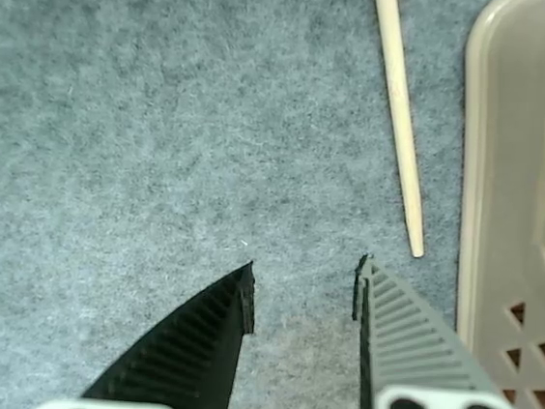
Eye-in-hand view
### How far into the scene is the surface at (173, 140), counting from the camera?
14.0 cm

### The surface at (523, 174) vs the surface at (431, 287): is the first one farther from the camera?
no

### Check whether the distance from the camera to the surface at (133, 5) exceeds 30 cm.
no

### Along the viewing direction, how far away is the surface at (57, 87)?
13.6 cm

### How far away from the viewer does the surface at (466, 153) sit?
13.9 cm

### How far from the surface at (431, 287) is the surface at (133, 5)?
13.4 cm

### What's the distance from my viewpoint to the surface at (294, 140)?
13.9 cm

